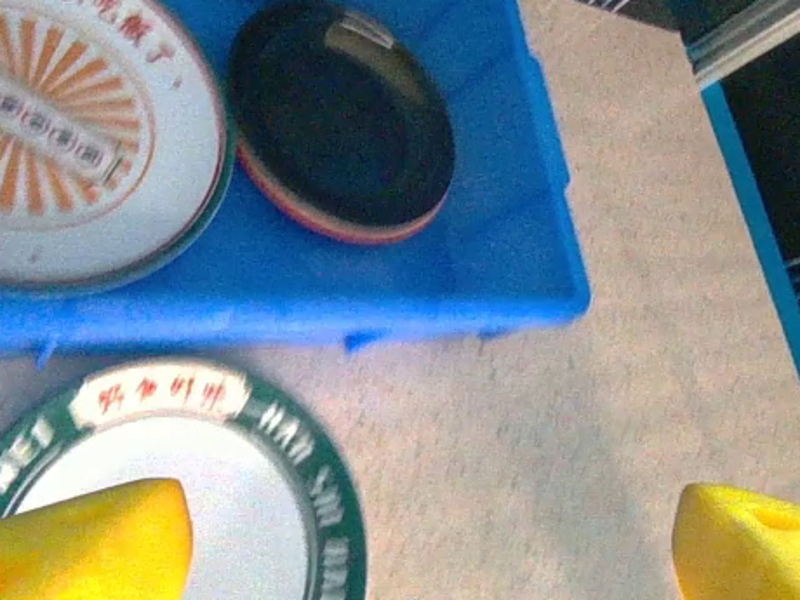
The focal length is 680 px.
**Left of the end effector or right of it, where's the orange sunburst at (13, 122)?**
Left

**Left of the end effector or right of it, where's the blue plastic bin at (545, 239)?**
Right

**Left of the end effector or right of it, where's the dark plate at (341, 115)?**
Left

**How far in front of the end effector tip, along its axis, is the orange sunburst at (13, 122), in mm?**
222 mm

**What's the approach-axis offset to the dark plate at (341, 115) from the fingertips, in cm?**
33.1 cm

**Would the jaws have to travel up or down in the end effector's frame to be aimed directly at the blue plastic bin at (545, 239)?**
Down

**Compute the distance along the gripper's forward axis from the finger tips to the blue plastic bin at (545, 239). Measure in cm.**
27.8 cm

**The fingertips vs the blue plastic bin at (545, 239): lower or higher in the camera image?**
Lower

